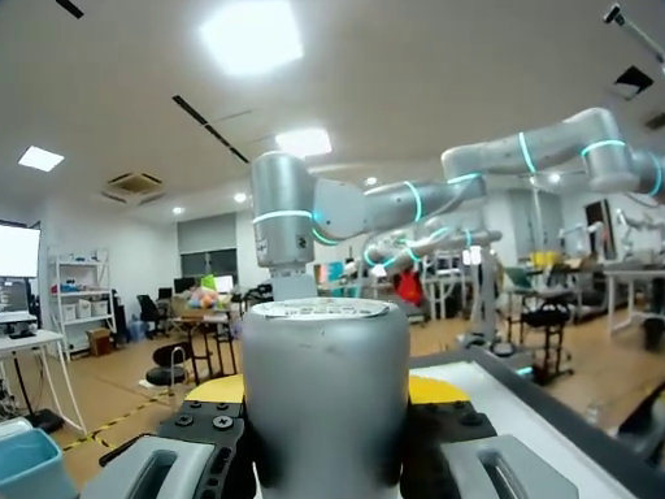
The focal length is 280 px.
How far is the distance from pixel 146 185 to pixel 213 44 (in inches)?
118.44

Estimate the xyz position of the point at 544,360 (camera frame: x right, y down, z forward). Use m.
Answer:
(1.665, 0.851, 1.544)

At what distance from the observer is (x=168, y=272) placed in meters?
5.047

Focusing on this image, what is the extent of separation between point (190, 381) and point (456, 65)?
3.757 meters

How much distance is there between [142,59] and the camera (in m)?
1.284

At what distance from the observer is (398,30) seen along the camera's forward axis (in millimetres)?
1486

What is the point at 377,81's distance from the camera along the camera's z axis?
2126 mm

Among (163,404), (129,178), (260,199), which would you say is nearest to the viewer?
(260,199)

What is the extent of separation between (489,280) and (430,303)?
2.790 metres

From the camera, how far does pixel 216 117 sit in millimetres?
2361

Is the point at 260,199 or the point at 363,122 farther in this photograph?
the point at 363,122

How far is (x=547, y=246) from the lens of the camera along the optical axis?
12.398ft

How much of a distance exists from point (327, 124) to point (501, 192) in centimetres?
402.7

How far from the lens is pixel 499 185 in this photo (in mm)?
4481

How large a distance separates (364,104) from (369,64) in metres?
0.609

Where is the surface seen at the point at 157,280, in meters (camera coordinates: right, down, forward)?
(-3.550, 0.592, 4.764)

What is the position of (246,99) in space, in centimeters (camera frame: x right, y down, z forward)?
(-79.2, -139.1, 218.2)

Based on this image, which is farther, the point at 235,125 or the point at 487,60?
the point at 235,125

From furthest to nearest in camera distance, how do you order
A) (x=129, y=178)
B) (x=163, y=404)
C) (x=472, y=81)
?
(x=129, y=178) → (x=472, y=81) → (x=163, y=404)

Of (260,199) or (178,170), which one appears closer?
(260,199)

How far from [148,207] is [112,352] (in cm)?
265.2

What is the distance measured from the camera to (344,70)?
1.966 meters

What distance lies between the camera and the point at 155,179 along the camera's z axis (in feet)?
11.145
